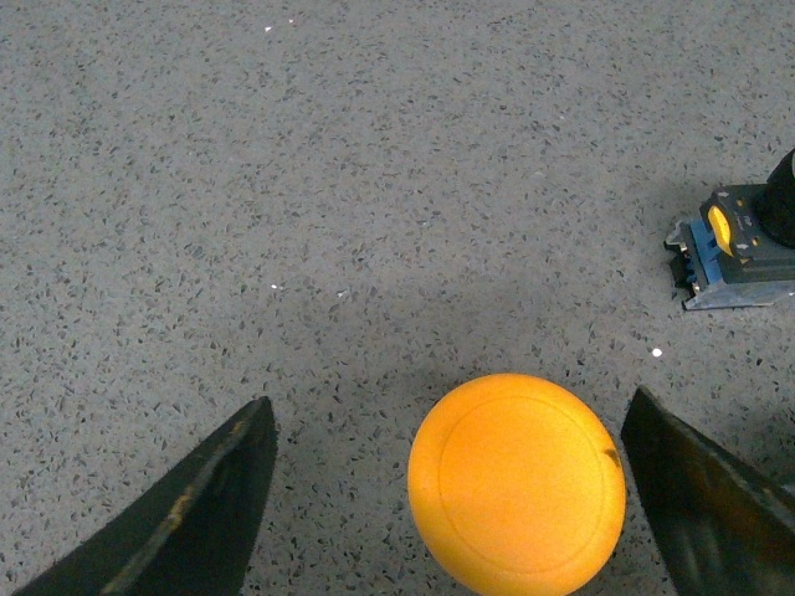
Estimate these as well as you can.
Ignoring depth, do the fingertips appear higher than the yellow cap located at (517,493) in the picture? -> yes
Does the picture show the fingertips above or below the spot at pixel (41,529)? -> above
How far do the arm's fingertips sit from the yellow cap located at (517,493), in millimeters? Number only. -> 25
